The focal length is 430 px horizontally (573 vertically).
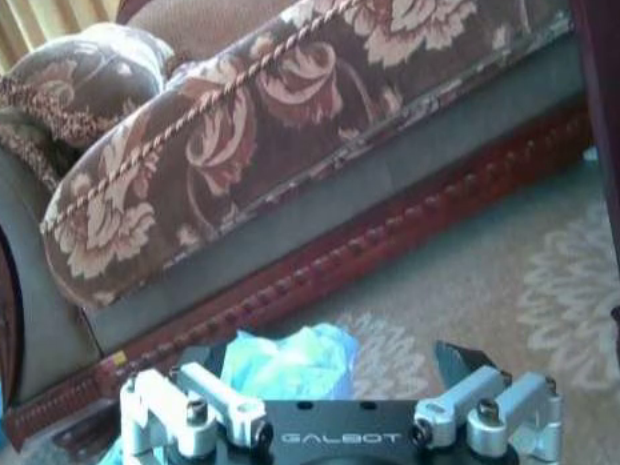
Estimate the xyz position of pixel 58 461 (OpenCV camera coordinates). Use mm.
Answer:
(-616, 419, 1059)

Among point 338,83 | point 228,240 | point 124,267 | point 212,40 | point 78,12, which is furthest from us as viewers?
point 78,12

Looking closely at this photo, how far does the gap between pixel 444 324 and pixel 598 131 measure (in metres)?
0.381

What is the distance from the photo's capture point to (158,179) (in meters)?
0.752

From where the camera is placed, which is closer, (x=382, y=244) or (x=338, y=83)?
(x=338, y=83)

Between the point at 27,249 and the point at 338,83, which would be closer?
the point at 338,83

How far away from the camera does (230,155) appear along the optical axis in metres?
0.737

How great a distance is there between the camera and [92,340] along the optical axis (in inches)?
36.29

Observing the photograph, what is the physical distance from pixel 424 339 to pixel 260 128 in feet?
1.294

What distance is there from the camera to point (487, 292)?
2.575 feet

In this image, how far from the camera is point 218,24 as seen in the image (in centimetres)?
151.2

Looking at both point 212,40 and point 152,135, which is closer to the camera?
point 152,135

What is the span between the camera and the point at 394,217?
2.751 ft

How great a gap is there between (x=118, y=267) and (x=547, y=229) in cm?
80.4

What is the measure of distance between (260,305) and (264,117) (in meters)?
0.304

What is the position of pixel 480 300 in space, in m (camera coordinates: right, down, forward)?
(0.302, 0.090, 0.776)

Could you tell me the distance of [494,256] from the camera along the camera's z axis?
0.848 metres

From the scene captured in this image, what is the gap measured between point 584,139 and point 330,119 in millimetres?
488

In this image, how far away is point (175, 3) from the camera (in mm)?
1567

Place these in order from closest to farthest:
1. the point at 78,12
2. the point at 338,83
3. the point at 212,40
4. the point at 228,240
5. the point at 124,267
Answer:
the point at 338,83, the point at 124,267, the point at 228,240, the point at 212,40, the point at 78,12

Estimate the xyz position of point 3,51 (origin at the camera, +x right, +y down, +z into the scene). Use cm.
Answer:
(-166.5, -73.8, 228.1)

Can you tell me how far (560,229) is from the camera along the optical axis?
814mm

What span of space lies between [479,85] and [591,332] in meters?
0.324
